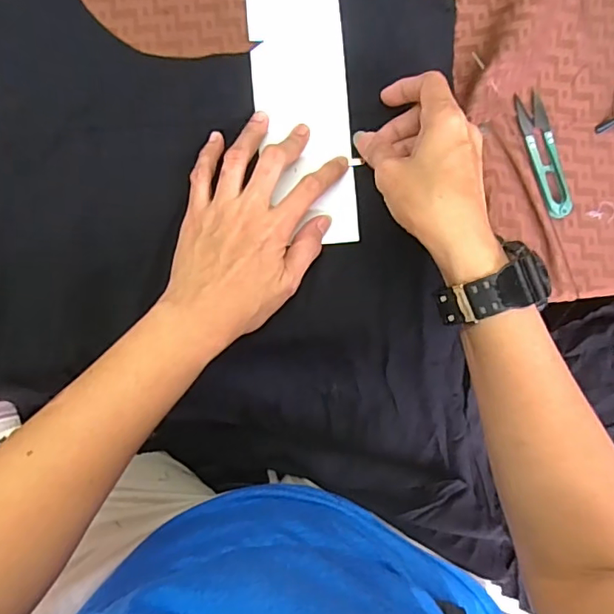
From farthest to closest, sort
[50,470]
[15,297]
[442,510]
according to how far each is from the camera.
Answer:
[442,510] > [15,297] > [50,470]

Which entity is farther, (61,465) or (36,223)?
(36,223)

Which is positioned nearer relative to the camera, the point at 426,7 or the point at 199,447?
the point at 426,7

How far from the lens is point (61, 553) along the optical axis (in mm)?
284

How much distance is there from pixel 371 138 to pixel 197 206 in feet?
0.455

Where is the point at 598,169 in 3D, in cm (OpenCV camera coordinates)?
(23.9, -11.3, 41.7)

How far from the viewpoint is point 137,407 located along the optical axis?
0.302 m

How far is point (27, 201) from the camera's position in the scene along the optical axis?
0.351 m

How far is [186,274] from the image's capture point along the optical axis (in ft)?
1.147

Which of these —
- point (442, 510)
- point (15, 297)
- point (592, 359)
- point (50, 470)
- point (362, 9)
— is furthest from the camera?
point (592, 359)

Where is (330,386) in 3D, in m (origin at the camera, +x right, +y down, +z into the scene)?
(0.021, 0.071, 0.459)

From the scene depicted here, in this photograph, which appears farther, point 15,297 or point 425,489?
point 425,489

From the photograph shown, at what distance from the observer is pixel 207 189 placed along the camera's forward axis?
0.365 m

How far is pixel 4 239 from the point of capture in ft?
1.146

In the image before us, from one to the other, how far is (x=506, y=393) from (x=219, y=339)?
0.181 meters

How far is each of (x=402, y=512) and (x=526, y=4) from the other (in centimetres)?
43.2

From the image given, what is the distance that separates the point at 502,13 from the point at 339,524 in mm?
431

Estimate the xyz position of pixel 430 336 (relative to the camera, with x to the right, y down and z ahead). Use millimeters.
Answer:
(98, 23, 404)

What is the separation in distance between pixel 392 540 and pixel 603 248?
0.300 m

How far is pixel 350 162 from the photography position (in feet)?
1.293

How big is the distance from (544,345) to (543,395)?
30 mm

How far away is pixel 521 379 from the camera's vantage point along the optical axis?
29.9 centimetres

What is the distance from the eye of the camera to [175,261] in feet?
1.186
